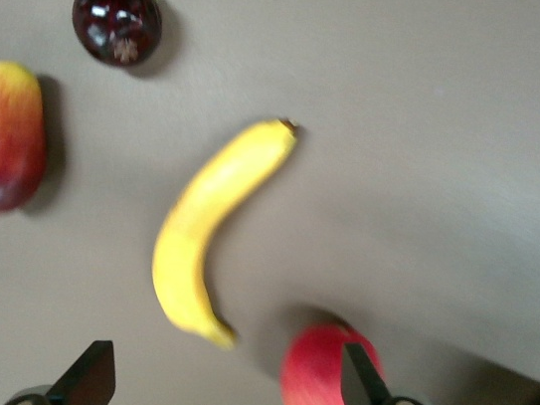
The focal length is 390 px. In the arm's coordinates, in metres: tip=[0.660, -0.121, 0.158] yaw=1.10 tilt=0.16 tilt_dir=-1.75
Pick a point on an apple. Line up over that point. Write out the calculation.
Apple: at (311, 364)
Spot straight below the gripper: (268, 266)
Error right in the image ~ 0.036 m
Error up in the image ~ -0.053 m
Image right, in the arm's axes = (cos(yaw), sin(yaw)) = (cos(1.10), sin(1.10)) = (0.454, 0.891)
Image up, in the arm's axes = (-sin(yaw), cos(yaw)) = (-0.891, 0.454)
Move = error right * image right + error up * image up = 0.036 * (0.454, 0.891) + (-0.053) * (-0.891, 0.454) = (0.064, 0.008) m
Target = tip + move = (0.660, -0.121) + (0.064, 0.008) = (0.724, -0.113) m
Distance to move = sqrt(0.064**2 + 0.008**2) = 0.064 m
Lined up before the move (within 0.02 m)? 0.064 >= 0.02, so no
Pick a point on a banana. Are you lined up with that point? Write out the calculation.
Banana: at (252, 157)
Spot straight below the gripper: (268, 266)
Error right in the image ~ -0.007 m
Error up in the image ~ 0.089 m
Image right, in the arm's axes = (cos(yaw), sin(yaw)) = (cos(1.10), sin(1.10)) = (0.454, 0.891)
Image up, in the arm's axes = (-sin(yaw), cos(yaw)) = (-0.891, 0.454)
Move = error right * image right + error up * image up = -0.007 * (0.454, 0.891) + 0.089 * (-0.891, 0.454) = (-0.082, 0.034) m
Target = tip + move = (0.660, -0.121) + (-0.082, 0.034) = (0.578, -0.087) m
Distance to move = sqrt((-0.082)**2 + 0.034**2) = 0.089 m
Lined up (within 0.02 m)? 0.089 >= 0.02, so no
